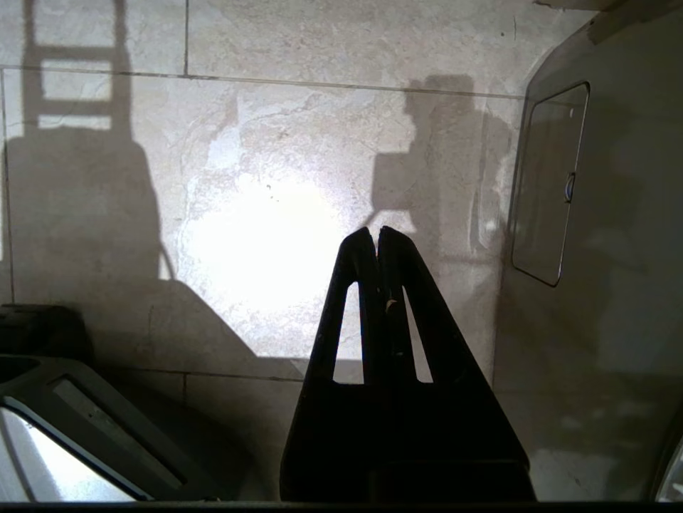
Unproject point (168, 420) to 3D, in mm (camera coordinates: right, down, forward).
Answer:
(-183, 173, 483)

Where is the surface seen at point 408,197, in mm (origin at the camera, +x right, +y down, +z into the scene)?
(70, -63, 491)

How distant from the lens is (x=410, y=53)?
46.7cm

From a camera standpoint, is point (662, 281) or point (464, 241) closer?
point (662, 281)

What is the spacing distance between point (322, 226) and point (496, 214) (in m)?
0.186

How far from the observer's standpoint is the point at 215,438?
1.685ft

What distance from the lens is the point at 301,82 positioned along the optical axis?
0.473m

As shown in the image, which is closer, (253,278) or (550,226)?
(550,226)

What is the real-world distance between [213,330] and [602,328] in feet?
1.260

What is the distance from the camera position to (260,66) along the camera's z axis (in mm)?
471

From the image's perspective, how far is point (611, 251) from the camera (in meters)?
0.294

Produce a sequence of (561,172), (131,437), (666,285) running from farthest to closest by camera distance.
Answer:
(561,172) → (131,437) → (666,285)

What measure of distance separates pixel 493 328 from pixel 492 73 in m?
0.271

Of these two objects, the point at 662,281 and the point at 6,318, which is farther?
the point at 6,318

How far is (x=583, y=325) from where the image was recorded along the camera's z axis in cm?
32.2

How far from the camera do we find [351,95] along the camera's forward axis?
47.4 cm

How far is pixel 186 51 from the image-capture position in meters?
0.469

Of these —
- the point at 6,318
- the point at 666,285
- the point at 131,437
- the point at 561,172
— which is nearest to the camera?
the point at 666,285

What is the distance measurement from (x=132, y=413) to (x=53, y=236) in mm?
261

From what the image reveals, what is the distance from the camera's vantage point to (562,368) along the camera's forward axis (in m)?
0.350

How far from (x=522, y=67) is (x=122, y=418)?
48.3cm

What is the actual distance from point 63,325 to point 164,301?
0.100 m

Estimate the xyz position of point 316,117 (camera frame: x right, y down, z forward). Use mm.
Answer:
(-26, -144, 479)
